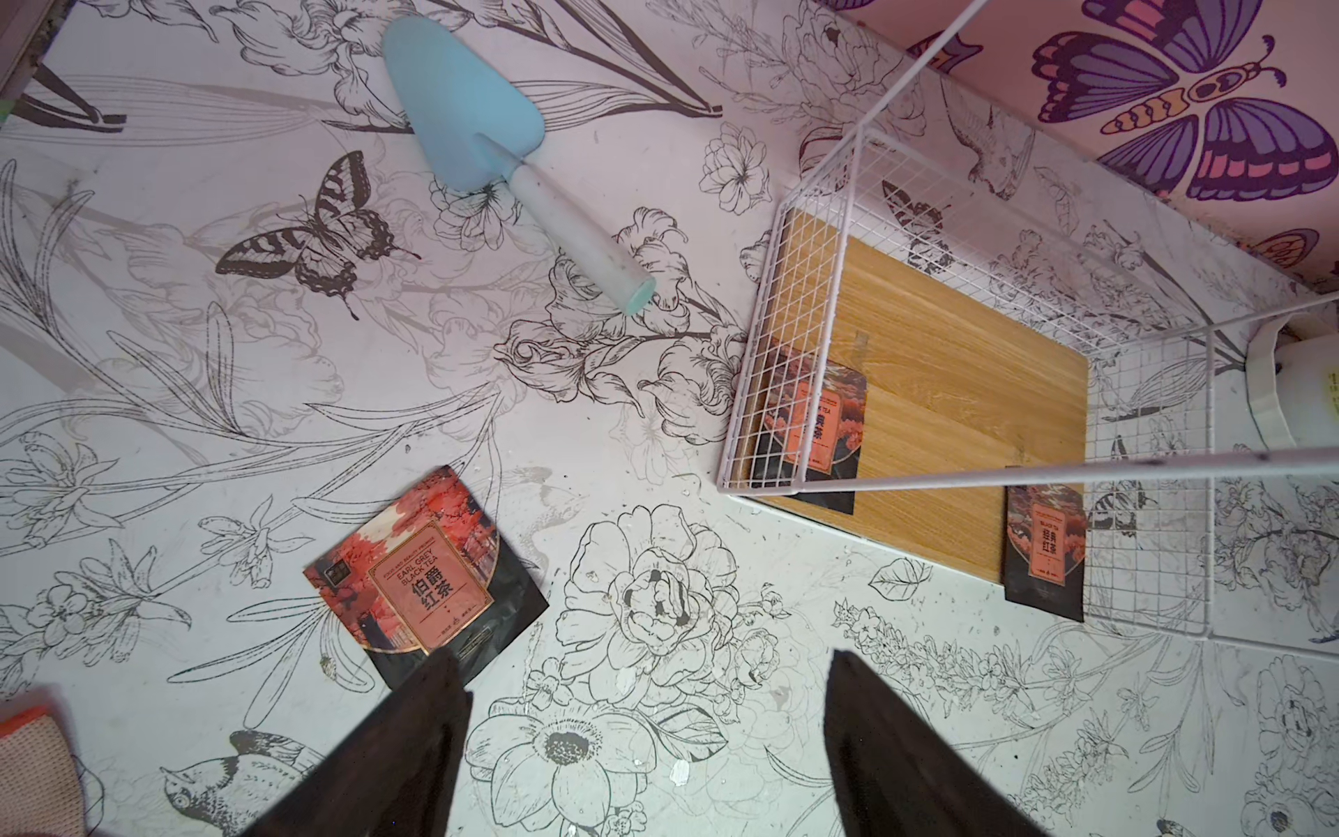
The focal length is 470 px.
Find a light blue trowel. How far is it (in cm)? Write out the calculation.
Pixel: (476, 123)
Endpoints: (383, 53), (654, 287)
Size in the image = sqrt((654 - 383)^2 + (287 - 53)^2) = 358 px
Actual size ≈ 19.8 cm
Distance from the camera = focal length * actual size / size in the image = 470 * 19.8 / 358 = 26.0 cm
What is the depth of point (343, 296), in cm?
24.5
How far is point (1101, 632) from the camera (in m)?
0.36
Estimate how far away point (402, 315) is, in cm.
25.2
